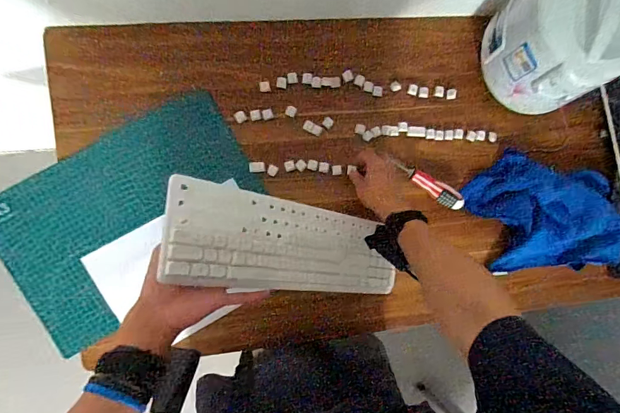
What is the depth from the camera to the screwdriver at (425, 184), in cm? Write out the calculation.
Edges: (392, 160), (463, 206)
Real span across the line of sight ~ 16.3 cm
Apparent span = sqrt((463 - 392)**2 + (206 - 160)**2) = 85 px
Focal length ~ 390 px
Depth = focal length * real span / apparent span = 390 * 16.3 / 85 = 74.8 cm
